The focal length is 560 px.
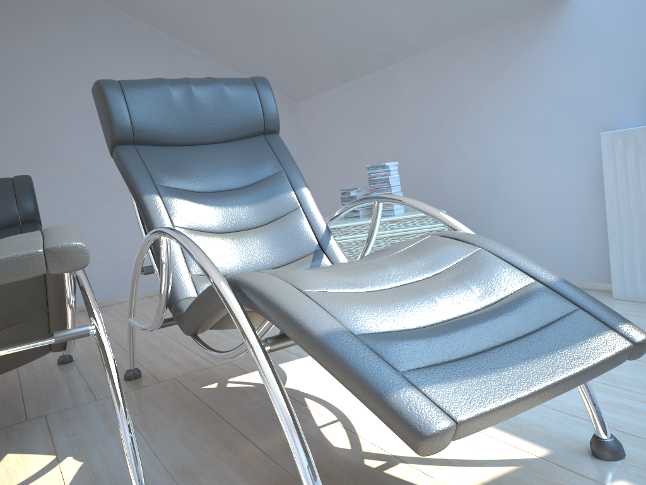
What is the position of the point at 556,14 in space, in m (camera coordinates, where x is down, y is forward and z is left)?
(-1.16, 2.85, -1.19)

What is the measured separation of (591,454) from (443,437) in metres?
0.73

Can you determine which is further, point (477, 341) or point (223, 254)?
point (223, 254)

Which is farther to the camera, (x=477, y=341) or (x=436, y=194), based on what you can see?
(x=436, y=194)

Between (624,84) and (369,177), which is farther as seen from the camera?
(369,177)

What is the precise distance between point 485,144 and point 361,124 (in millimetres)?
1298

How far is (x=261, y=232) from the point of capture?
2.13 m

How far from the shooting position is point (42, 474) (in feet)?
5.37

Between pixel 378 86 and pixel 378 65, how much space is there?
6.2 inches

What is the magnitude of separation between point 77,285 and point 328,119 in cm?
245

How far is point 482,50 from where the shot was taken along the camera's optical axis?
130 inches

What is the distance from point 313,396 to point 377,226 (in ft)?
2.11

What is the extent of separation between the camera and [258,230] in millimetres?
2143

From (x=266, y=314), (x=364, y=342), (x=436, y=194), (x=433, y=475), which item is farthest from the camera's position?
(x=436, y=194)

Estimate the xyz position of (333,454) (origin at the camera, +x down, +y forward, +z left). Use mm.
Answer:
(579, 1530, -28)

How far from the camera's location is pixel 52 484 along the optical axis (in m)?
1.57

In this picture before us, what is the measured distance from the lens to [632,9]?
2530 millimetres

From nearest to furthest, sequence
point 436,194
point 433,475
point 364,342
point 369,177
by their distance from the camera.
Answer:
point 364,342 < point 433,475 < point 369,177 < point 436,194

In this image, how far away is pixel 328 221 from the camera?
227 cm

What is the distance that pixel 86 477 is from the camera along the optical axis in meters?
1.59

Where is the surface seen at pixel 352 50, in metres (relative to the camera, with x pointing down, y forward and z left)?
(-1.36, 3.96, -0.21)

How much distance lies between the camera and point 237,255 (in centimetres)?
203

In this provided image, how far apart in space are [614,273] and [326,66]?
2.62m
